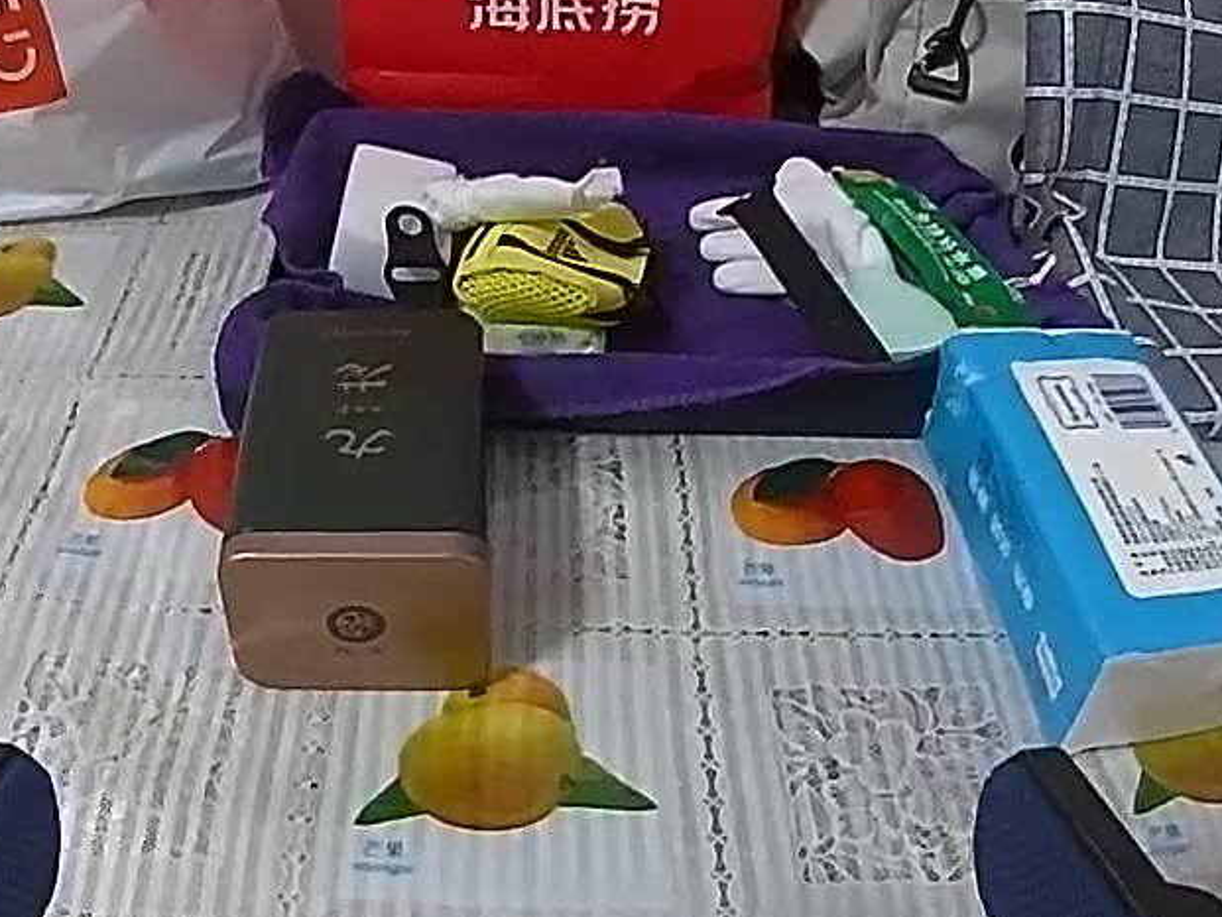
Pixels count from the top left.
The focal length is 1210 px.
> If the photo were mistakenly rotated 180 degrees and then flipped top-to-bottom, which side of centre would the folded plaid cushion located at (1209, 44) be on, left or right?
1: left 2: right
1
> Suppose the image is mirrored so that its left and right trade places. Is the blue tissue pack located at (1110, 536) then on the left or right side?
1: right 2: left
2
